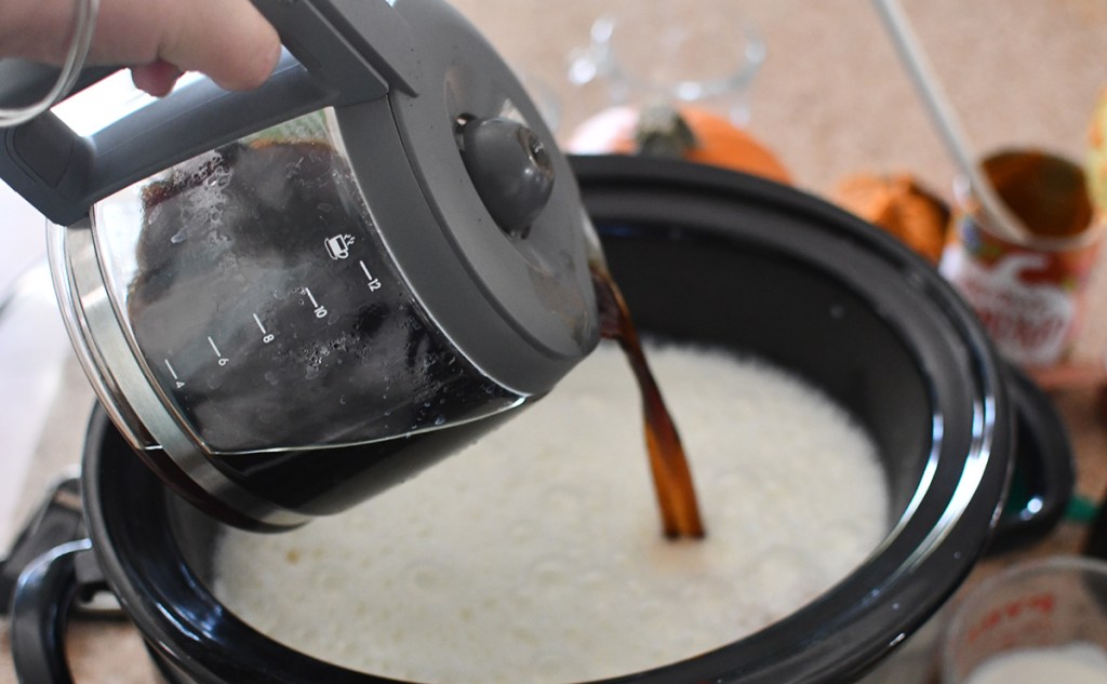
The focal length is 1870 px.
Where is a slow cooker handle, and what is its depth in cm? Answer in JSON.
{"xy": [1034, 467], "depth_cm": 81.6}
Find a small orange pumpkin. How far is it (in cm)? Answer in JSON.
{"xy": [678, 138], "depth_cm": 97.0}
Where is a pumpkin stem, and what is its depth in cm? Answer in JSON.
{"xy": [663, 133], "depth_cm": 97.0}
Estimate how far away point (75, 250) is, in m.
0.636
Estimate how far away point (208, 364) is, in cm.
62.5
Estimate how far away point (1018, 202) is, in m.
0.968
